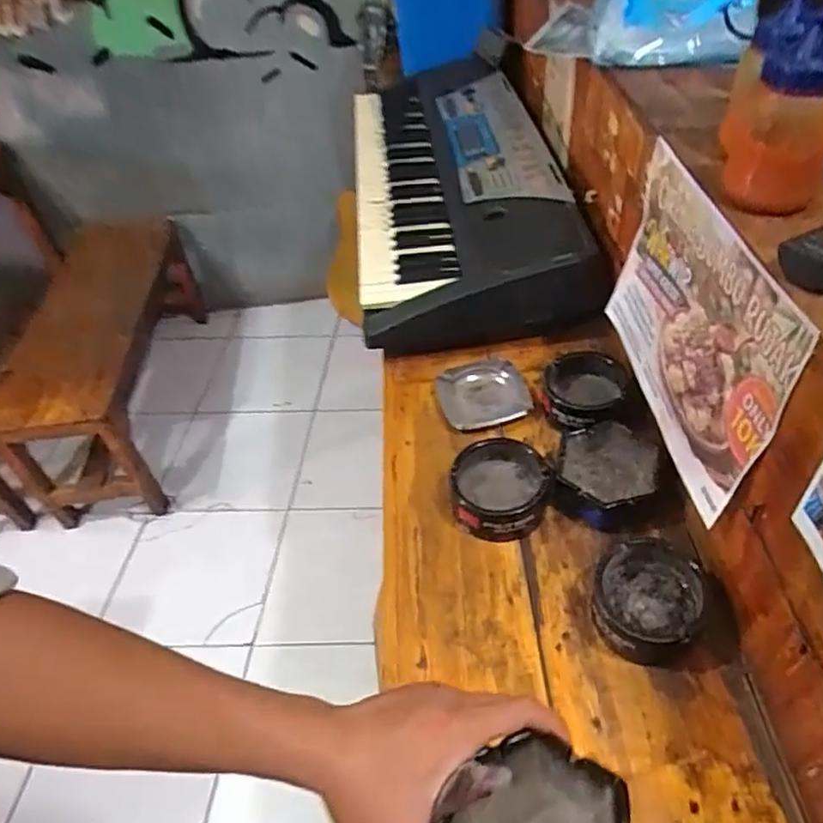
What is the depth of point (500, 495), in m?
0.633
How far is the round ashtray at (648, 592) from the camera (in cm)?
56.4
